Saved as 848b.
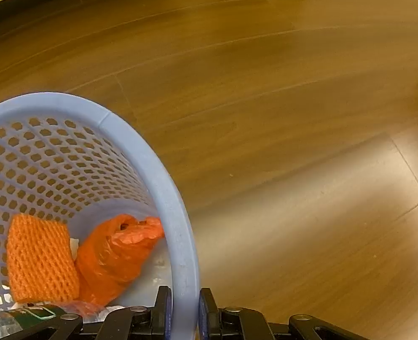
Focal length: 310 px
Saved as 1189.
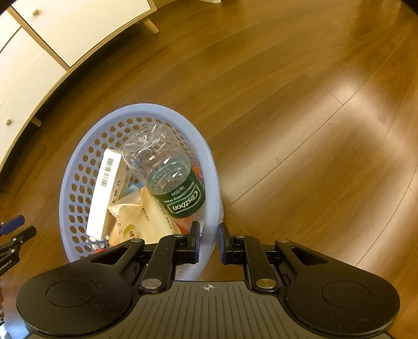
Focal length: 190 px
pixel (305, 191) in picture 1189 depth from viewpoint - 33.9 cm.
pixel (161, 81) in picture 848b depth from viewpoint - 47.1 cm.
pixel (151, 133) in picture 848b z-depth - 42.3 cm.
